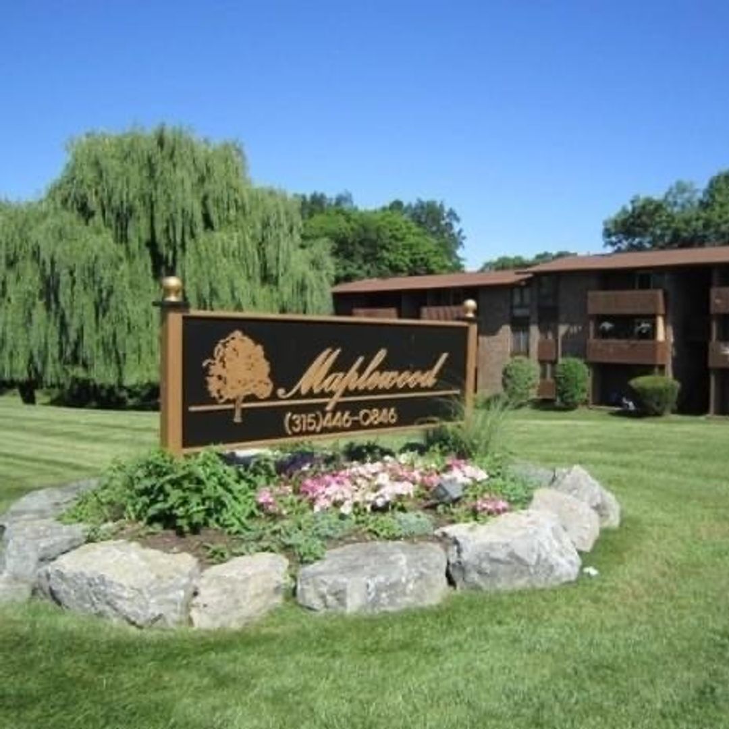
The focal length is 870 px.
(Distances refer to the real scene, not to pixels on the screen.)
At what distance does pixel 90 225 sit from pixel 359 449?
1813 centimetres

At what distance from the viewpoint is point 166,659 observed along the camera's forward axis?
4.45 metres

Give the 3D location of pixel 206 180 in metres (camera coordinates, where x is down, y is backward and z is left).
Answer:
(-5.18, -24.56, 4.44)

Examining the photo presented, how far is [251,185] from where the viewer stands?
25859 mm

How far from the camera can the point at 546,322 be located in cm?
4050

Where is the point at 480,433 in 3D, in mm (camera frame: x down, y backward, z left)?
(601, -7648, -1015)

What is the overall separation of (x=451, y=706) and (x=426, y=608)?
4.49 feet

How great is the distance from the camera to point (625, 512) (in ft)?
25.5

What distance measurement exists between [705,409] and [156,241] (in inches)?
954

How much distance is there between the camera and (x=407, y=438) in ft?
39.1

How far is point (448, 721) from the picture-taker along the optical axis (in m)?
3.68

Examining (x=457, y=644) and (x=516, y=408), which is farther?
(x=516, y=408)

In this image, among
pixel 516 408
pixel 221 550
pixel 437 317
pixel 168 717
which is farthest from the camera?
pixel 437 317

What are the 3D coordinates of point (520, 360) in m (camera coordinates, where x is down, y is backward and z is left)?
(-0.17, -39.34, -7.02)

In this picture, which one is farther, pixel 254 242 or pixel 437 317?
pixel 437 317

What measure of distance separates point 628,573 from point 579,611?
0.92 metres

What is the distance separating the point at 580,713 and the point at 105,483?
13.6ft

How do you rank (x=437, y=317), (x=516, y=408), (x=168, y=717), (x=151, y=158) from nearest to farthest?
(x=168, y=717), (x=516, y=408), (x=151, y=158), (x=437, y=317)

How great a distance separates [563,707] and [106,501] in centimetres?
375

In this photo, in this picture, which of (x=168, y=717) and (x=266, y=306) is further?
(x=266, y=306)

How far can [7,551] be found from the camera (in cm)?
561

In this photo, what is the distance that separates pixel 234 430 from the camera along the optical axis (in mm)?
6500

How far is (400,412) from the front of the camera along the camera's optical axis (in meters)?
7.96
